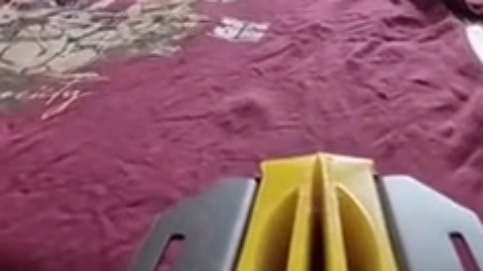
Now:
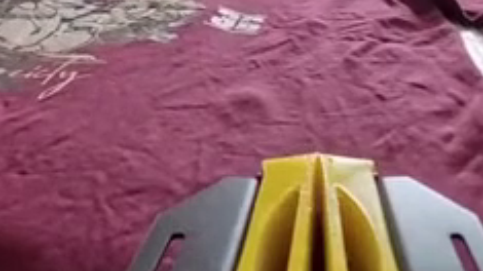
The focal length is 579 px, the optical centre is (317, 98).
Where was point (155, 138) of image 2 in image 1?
[155, 151]
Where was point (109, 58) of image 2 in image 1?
[113, 74]
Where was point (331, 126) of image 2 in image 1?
[332, 127]
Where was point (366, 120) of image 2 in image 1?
[368, 119]
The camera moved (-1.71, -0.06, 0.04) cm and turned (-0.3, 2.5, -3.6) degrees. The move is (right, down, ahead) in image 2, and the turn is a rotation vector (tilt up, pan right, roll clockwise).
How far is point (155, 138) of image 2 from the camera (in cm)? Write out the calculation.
Match in image 1: (155, 151)
Lens distortion: small
With the camera's turn undone = (155, 151) rotated by (0.3, -2.5, 3.6) degrees = (125, 137)
Parallax in x = 125 − 155 = -30 px
Pixels from centre = 125 − 317 = -192 px
Depth = (focal length × move right − pixels from centre × move ahead) / parallax = (579 × (-1.71) − (-192) × 0.04) / (-30) = (-990.09 − (-7.68)) / (-30) = -982.41 / (-30) = 32.7 cm
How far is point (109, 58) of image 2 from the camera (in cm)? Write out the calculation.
Match in image 1: (113, 74)
Lens distortion: too large to triangulate
Estimated depth ≈ 41.8 cm
